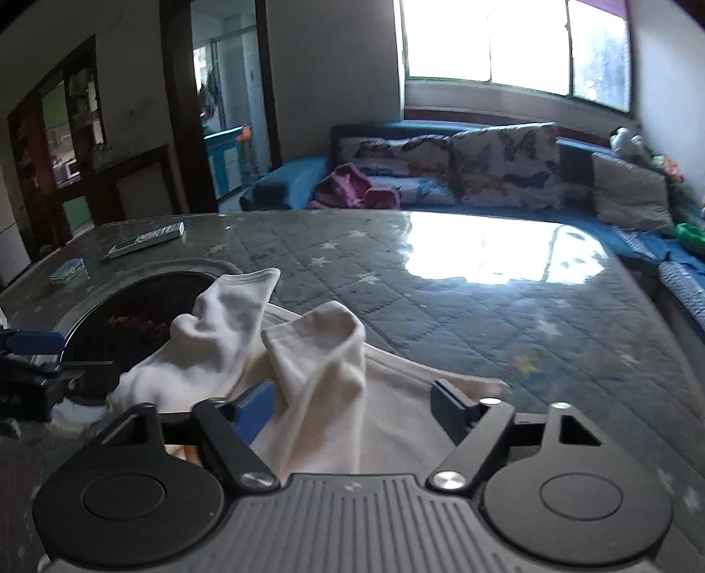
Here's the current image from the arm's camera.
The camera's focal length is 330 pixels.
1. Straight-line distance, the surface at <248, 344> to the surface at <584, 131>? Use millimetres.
2709 millimetres.
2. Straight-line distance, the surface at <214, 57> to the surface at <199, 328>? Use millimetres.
4210 millimetres.
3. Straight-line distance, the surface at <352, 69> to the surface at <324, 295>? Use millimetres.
1857 millimetres.
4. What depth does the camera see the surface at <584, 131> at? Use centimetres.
175.6 centimetres.
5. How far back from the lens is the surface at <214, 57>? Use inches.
112.4 inches.
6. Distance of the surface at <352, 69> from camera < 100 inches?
Yes.
